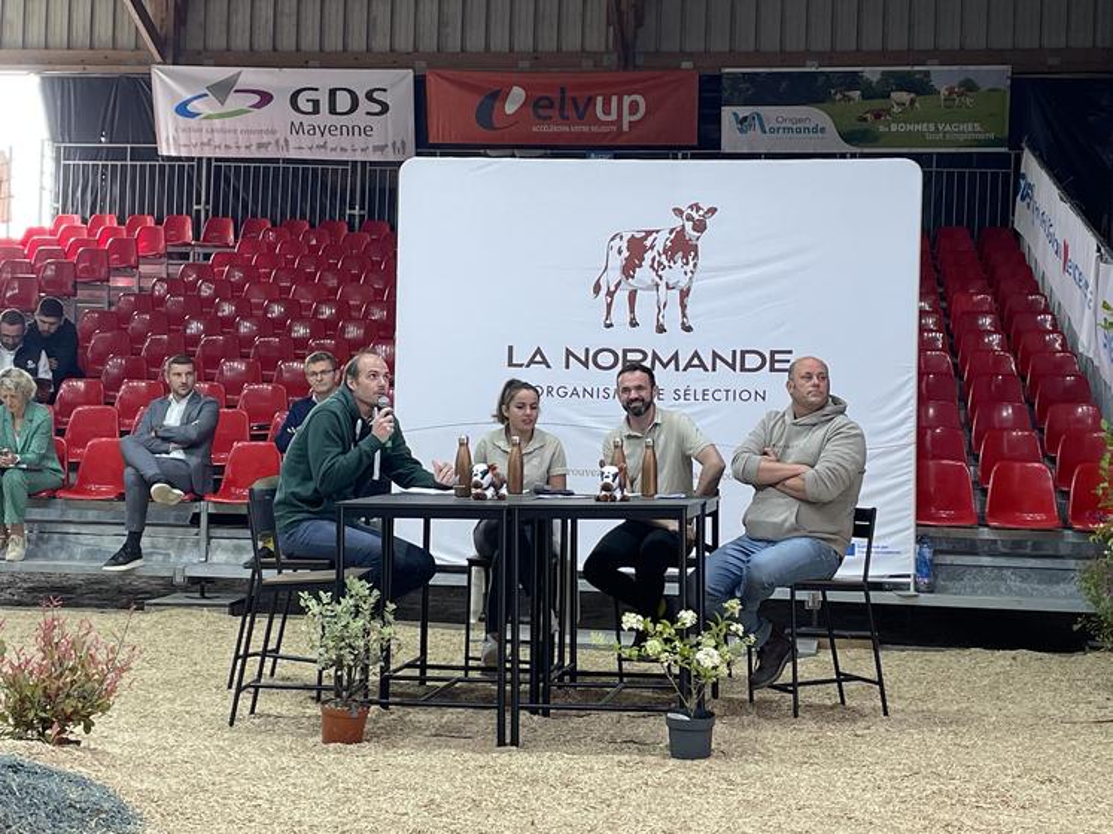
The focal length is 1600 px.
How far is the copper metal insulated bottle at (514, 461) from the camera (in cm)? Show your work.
Opposite edges: (515, 435), (514, 495)
Physical size ≈ 22.0 cm
Size in pixels = √((515 - 514)² + (495 - 435)²) = 60 px
Distance from the camera = focal length × physical size / size in pixels = 1600 × 22.0 / 60 = 586.7 cm
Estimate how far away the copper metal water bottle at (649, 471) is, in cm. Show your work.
Opposite edges: (649, 437), (649, 497)
Physical size ≈ 21.9 cm
Size in pixels = 497 - 437 = 60 px
Distance from the camera = focal length × physical size / size in pixels = 1600 × 21.9 / 60 = 584.0 cm
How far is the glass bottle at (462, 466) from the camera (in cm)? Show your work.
Opposite edges: (463, 436), (461, 497)
Physical size ≈ 22.7 cm
Size in pixels = √((463 - 461)² + (497 - 436)²) = 61 px
Distance from the camera = focal length × physical size / size in pixels = 1600 × 22.7 / 61 = 595.4 cm
